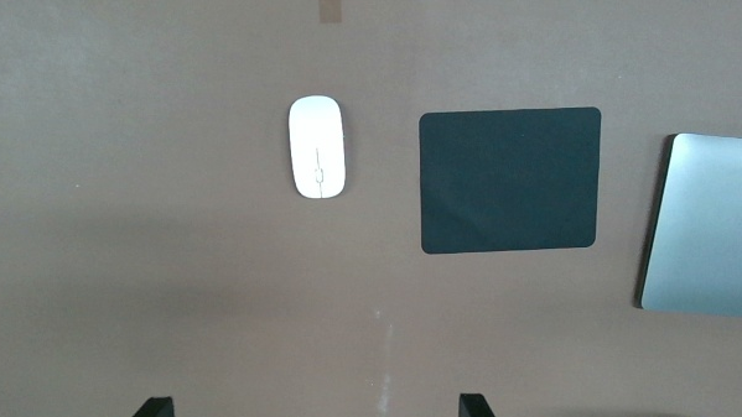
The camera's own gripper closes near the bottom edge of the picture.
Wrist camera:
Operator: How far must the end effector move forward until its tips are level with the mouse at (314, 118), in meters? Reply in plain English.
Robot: In the pointing direction, the distance still to close between the jaws and the mouse at (314, 118) is 0.375 m.
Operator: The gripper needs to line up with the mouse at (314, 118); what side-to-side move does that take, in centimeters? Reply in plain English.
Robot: Compared with the fingertips, the mouse at (314, 118) sits off to the side by 2.9 cm to the left.
